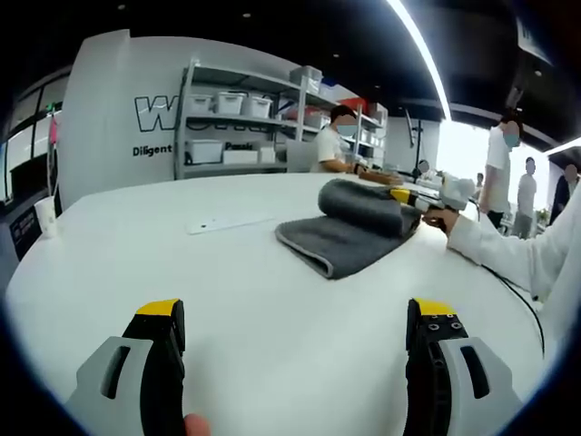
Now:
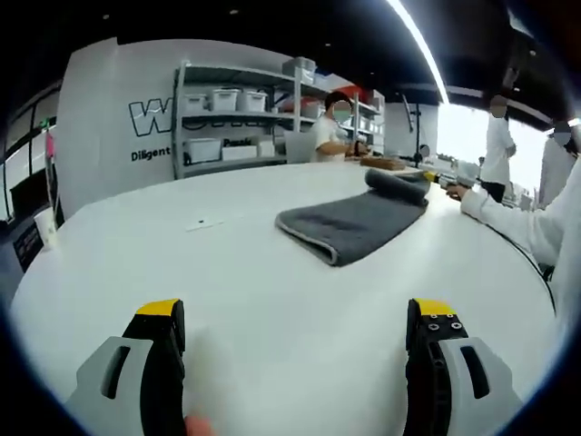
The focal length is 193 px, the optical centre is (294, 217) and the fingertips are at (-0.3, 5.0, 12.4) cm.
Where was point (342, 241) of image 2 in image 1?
[338, 256]
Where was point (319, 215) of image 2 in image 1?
[317, 229]
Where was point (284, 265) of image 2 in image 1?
[282, 275]
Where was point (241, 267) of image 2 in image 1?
[241, 274]
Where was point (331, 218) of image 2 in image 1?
[329, 232]
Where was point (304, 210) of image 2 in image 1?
[303, 223]
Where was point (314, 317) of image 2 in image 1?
[310, 325]
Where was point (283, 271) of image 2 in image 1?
[281, 280]
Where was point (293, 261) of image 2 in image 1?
[291, 271]
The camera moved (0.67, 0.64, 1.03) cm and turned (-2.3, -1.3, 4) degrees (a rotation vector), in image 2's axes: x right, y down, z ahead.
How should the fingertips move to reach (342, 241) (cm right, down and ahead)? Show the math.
Same point in image 1: (338, 256)
Lens distortion: small
With the camera's turn undone = (338, 256) rotated by (2.3, 1.3, -4) degrees = (345, 245)
Disparity in y = 245 - 241 = 4 px, too small to triangulate
Depth by eye ≈ 23.8 cm
Right of the camera ≈ 6.1 cm
Down from the camera ≈ 3.1 cm
Offset = (right, down, depth) - fingertips = (6.1, 3.1, 23.8) - (-0.3, 5.0, 12.4) = (6.4, -1.9, 11.4) cm
Between the fingers? no
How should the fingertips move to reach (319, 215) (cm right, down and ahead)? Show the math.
Same point in image 1: (317, 229)
Lens distortion: small
With the camera's turn undone = (317, 229) rotated by (2.3, 1.3, -4) degrees = (322, 219)
Disparity in y = 219 - 215 = 4 px, too small to triangulate
Depth by eye ≈ 32.1 cm
Right of the camera = (x - centre x) × depth / focal length = (319 - 294) × 32.1 / 193 = 4.2 cm
Down from the camera = (y - centre y) × depth / focal length = (215 - 217) × 32.1 / 193 = -0.3 cm
Offset = (right, down, depth) - fingertips = (4.2, -0.3, 32.1) - (-0.3, 5.0, 12.4) = (4.5, -5.3, 19.7) cm
Between the fingers? no
